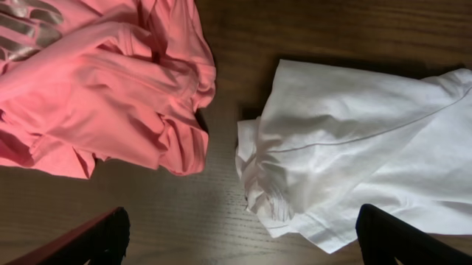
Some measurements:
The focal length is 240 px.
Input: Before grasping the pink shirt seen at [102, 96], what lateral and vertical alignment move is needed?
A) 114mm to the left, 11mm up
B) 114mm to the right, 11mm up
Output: A
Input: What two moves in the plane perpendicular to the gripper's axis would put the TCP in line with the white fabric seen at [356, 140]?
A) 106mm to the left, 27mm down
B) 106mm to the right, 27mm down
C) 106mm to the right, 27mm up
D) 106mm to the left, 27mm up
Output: B
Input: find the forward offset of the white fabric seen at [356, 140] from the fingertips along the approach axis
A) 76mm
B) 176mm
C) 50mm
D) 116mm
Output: D
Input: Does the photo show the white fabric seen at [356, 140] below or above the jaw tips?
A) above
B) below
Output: A
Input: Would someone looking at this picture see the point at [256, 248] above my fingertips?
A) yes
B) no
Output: B
